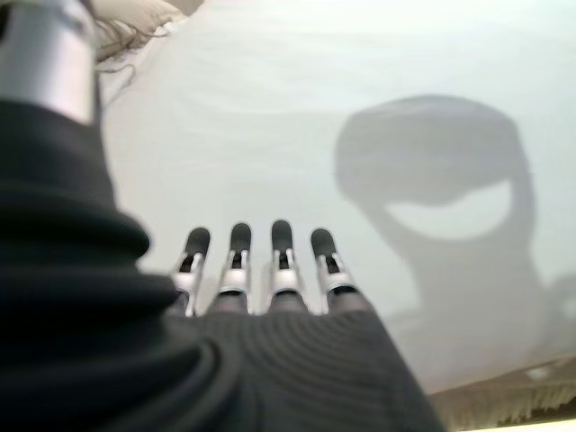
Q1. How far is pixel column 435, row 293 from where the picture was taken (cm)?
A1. Somewhere near 22.0 cm.

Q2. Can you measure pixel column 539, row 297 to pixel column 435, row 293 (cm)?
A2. It comes to 6.6 cm.

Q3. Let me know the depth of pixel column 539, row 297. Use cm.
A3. 20.7 cm from the camera.

